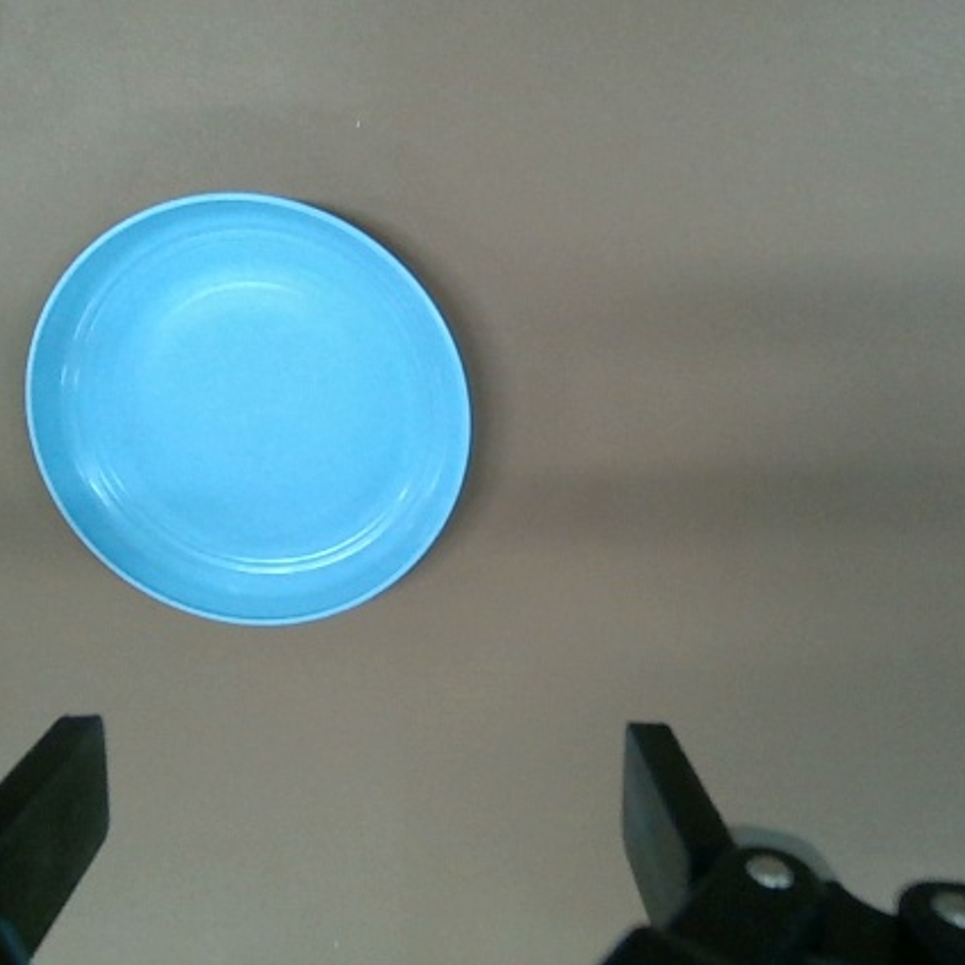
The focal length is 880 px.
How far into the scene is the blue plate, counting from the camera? around 40.7cm
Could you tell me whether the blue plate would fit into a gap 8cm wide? no
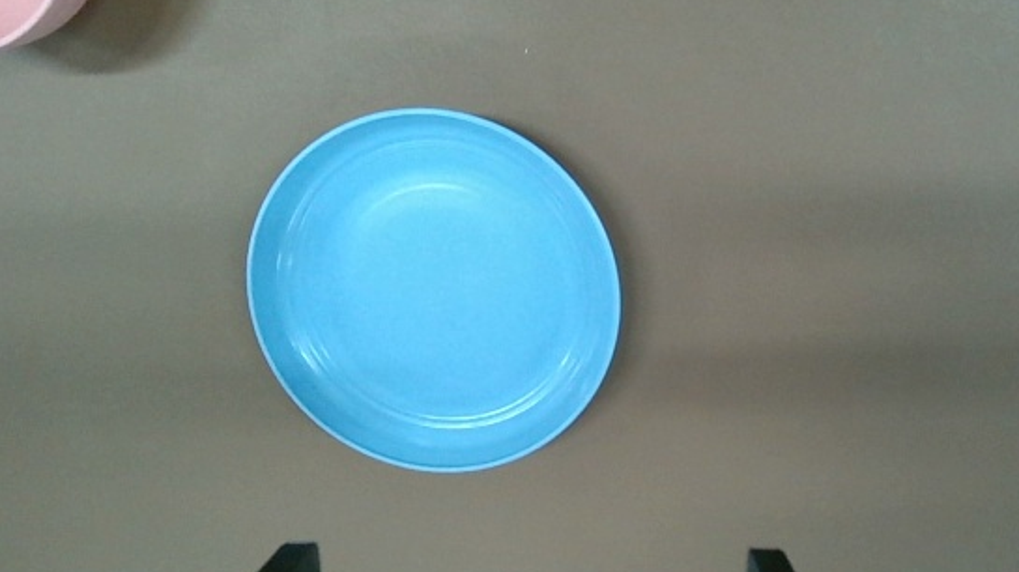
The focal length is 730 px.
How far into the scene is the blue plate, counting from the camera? around 39.7cm
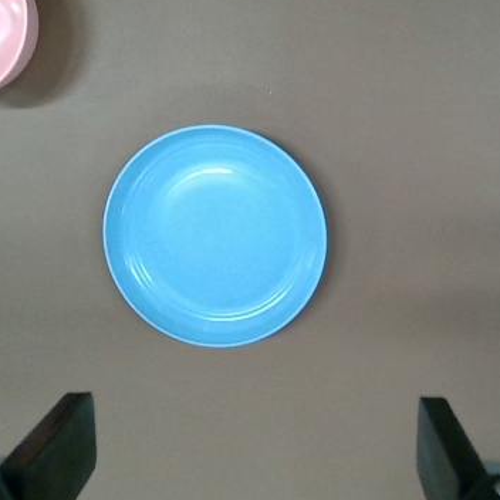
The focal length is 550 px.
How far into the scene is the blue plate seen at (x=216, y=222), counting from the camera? around 49.8cm
